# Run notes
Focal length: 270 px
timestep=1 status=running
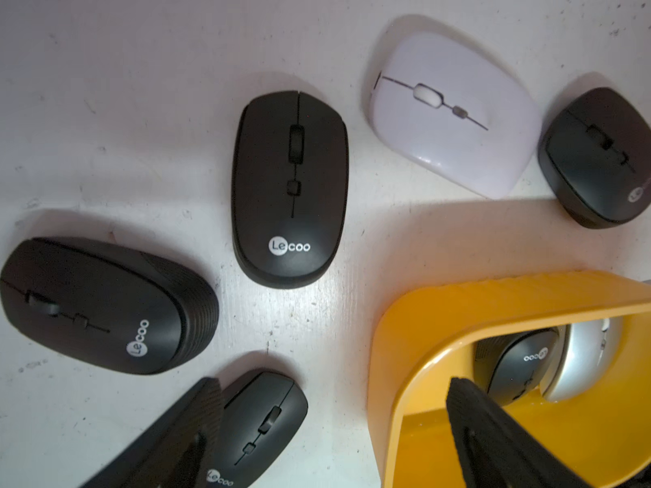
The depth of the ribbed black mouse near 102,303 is 131 mm.
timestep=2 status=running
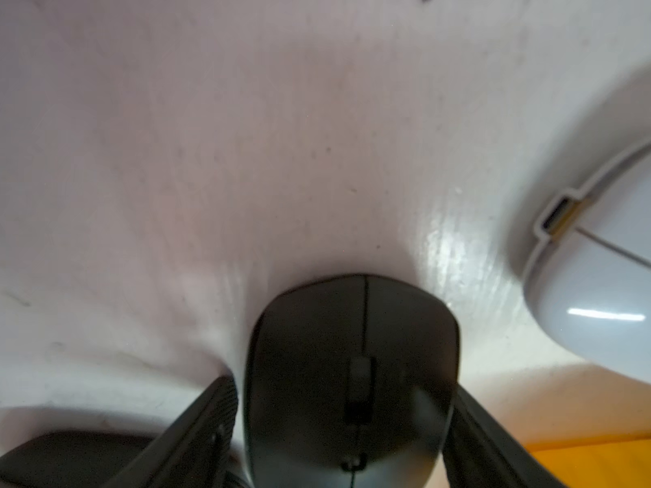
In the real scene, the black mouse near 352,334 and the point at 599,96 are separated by 74 mm, point to point.
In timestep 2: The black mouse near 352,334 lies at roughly 71 mm from the camera.
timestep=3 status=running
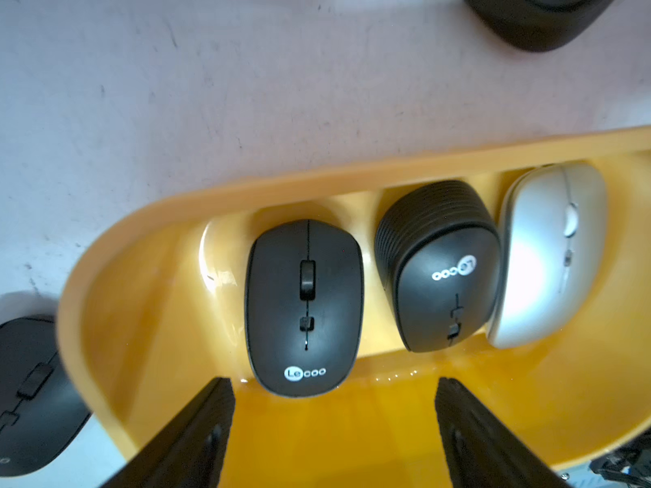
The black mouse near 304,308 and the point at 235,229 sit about 49 mm from each other.
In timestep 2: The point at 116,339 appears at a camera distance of 84 mm.
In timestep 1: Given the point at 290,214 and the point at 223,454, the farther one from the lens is the point at 223,454.
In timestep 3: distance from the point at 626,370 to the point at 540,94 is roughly 148 mm
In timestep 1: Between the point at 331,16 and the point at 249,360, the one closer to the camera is the point at 331,16.
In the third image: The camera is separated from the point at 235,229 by 135 mm.
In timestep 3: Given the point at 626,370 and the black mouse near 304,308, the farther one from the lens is the point at 626,370.
